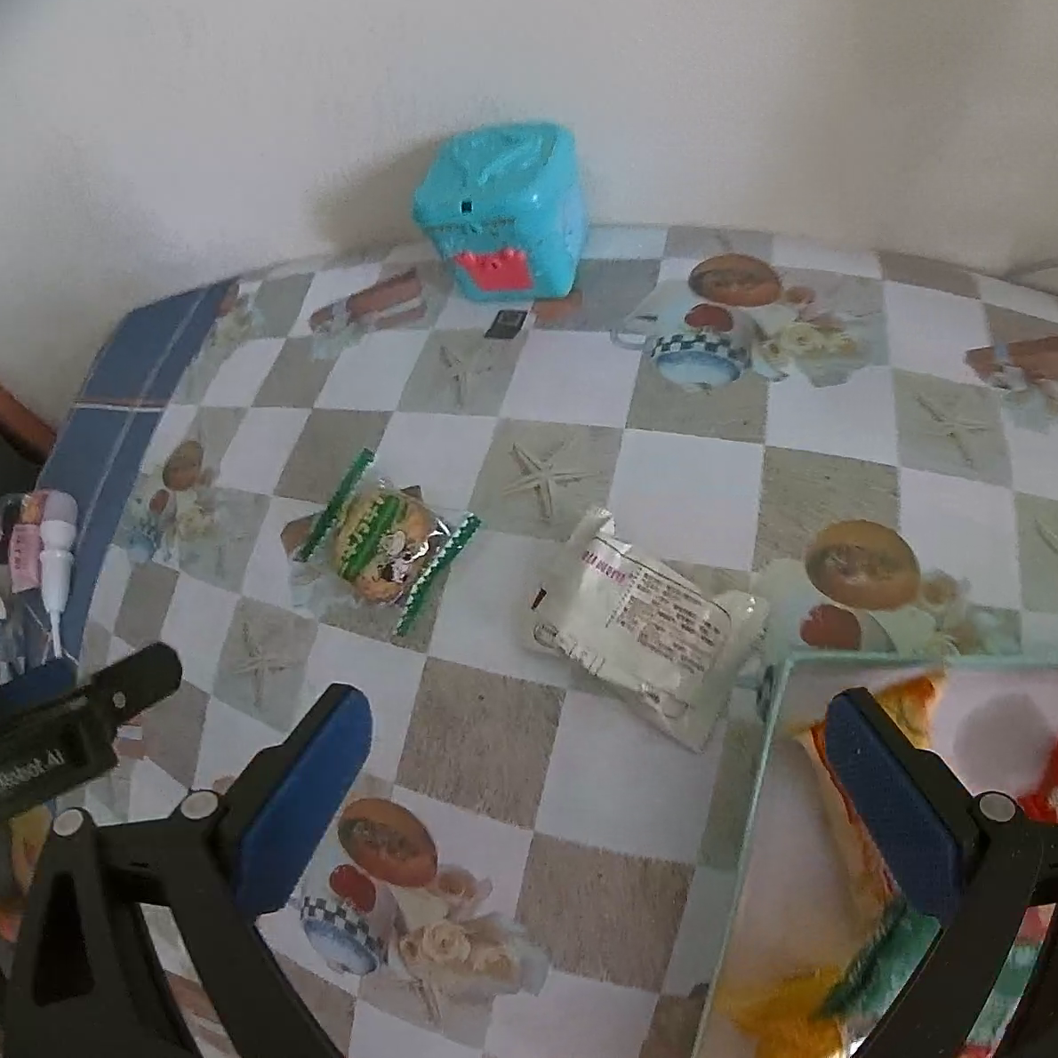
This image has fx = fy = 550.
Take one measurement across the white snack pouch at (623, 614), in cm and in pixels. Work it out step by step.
Real span ≈ 8.6 cm
Edge pixels: (550, 572), (734, 678)
Span in the image = √((734 - 550)² + (678 - 572)²) = 212 px
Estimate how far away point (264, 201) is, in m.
0.326
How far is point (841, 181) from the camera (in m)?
0.250
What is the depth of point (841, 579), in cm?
21.6
